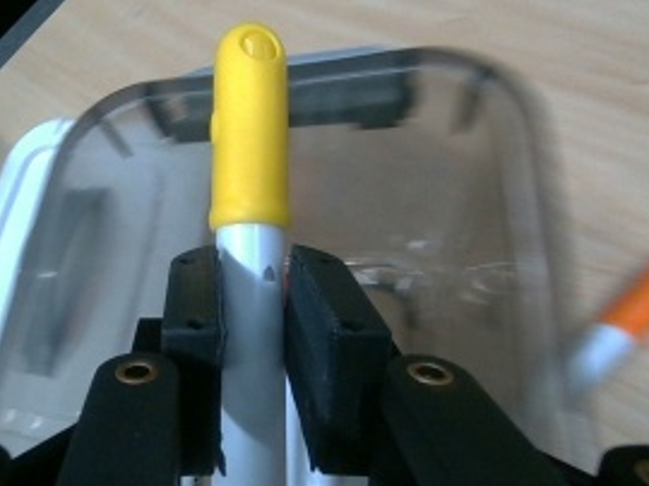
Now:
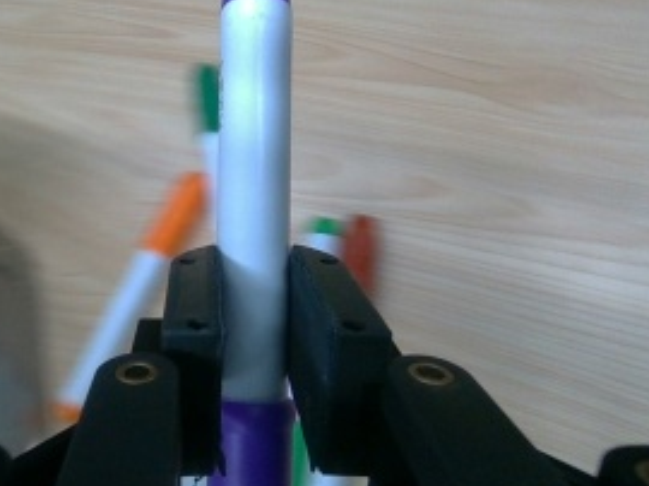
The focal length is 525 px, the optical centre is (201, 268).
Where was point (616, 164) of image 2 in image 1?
out of view
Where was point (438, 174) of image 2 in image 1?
out of view
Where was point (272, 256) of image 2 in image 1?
moved
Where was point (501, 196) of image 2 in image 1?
out of view
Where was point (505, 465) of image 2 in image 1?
on the gripper
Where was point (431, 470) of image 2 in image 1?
on the gripper
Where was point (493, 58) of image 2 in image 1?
out of view
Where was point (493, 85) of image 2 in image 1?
out of view
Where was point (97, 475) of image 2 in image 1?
on the gripper
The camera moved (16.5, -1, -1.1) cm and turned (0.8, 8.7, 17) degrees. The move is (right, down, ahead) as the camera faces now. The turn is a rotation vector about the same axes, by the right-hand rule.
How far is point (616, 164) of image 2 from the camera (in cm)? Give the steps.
Same point in image 1: out of view, so can't triangulate
Depth ~ 21.6 cm
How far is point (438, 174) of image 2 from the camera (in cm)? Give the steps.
Same point in image 1: out of view, so can't triangulate
Depth ~ 23.7 cm
